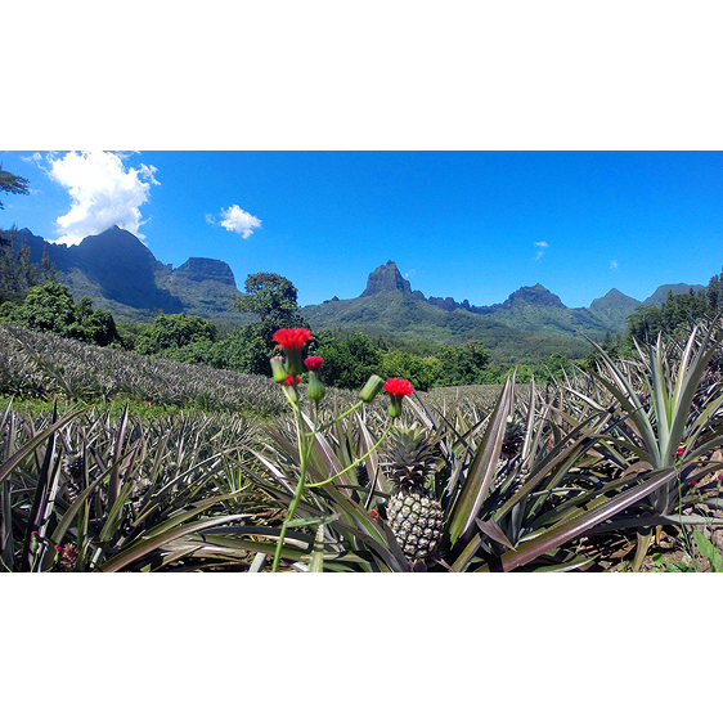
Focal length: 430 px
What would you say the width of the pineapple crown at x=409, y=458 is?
about 9.7 centimetres
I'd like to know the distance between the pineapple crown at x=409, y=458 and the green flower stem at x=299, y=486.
about 20.6 centimetres
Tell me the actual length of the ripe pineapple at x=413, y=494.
about 24.4 centimetres
